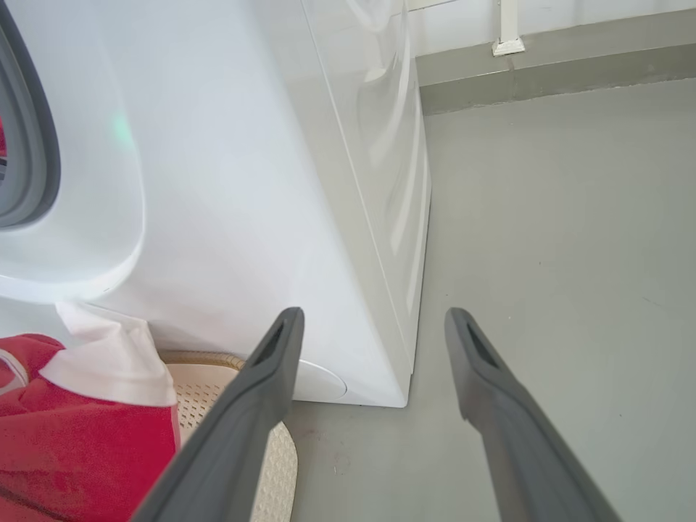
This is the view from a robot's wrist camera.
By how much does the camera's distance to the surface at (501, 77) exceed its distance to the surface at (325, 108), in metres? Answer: 0.601 metres
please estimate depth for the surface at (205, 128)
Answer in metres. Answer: 0.165 metres
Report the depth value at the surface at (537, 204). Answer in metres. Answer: 0.553 metres
